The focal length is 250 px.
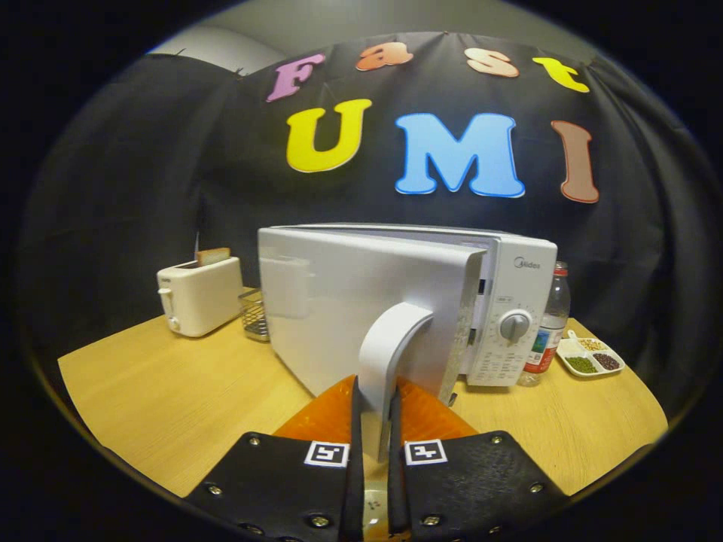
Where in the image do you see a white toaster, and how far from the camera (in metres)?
(199, 295), 0.428 metres

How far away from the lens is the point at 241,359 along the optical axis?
1.252 ft

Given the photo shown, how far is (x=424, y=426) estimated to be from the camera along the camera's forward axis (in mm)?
81

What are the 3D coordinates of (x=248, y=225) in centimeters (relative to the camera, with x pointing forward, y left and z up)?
(81.2, 41.0, 19.0)

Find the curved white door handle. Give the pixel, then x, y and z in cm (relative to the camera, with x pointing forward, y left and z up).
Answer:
(389, 354), at (10.8, -1.3, -4.4)

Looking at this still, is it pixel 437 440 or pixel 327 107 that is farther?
pixel 327 107

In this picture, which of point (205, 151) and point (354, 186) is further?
point (205, 151)

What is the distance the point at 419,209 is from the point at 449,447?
2.047 ft

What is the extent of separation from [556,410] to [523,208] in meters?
0.53

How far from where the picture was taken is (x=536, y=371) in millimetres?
259

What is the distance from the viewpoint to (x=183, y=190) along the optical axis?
76.9 centimetres

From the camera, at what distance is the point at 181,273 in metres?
0.40

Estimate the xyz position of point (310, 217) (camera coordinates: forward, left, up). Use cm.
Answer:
(72.7, 15.6, 18.9)

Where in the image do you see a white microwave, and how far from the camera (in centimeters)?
[513,301], 23.9 centimeters

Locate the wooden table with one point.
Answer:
(174,399)

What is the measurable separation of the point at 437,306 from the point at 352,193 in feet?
2.03

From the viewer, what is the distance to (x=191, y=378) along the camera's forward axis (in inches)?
11.88

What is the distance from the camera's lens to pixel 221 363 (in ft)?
1.18

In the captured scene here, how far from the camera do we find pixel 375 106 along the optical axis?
1.942 ft

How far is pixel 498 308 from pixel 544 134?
0.63 metres

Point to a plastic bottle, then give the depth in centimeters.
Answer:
(550,324), 24.6 centimeters

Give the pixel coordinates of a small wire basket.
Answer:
(254,314)

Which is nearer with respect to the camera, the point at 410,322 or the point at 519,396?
the point at 410,322
